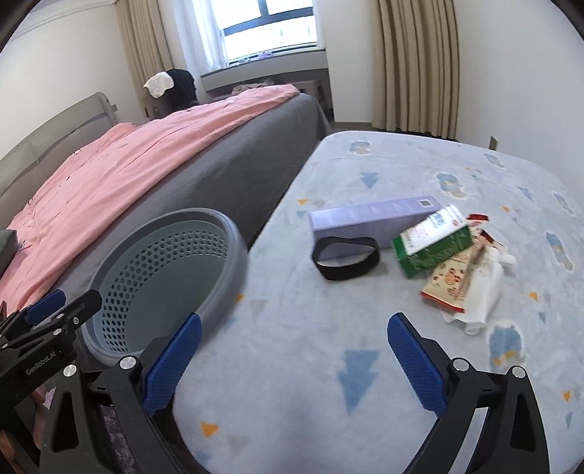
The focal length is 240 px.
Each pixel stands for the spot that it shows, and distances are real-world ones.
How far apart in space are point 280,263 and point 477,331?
0.219 m

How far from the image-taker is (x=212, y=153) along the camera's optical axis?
55.2 cm

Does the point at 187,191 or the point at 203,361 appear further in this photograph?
the point at 187,191

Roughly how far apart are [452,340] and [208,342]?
0.225 metres

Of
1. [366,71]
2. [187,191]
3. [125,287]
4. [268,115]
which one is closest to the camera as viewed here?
[125,287]

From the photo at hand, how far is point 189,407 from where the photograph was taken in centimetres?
15.0

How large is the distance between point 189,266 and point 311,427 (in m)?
0.358

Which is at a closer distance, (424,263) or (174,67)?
(424,263)

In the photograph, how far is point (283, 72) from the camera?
73.81 inches

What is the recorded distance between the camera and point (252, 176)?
2.154 ft

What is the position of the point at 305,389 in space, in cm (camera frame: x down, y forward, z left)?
(11.8, 15.6, -1.0)

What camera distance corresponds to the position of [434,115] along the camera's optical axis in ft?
4.680

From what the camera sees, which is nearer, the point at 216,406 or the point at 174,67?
the point at 216,406

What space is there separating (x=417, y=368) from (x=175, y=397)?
0.199 metres

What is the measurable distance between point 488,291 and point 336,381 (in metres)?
0.157

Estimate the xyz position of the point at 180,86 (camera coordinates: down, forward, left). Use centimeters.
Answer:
(-129.3, 155.6, 94.8)

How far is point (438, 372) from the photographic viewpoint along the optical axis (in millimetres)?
59

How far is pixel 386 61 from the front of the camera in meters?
1.302

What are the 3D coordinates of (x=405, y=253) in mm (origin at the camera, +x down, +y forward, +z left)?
(14, 205, -107)

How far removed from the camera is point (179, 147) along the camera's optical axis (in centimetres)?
52.4

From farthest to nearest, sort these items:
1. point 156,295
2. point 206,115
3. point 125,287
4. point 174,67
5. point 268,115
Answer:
point 174,67 → point 268,115 → point 206,115 → point 156,295 → point 125,287

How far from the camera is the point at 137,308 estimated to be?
346mm
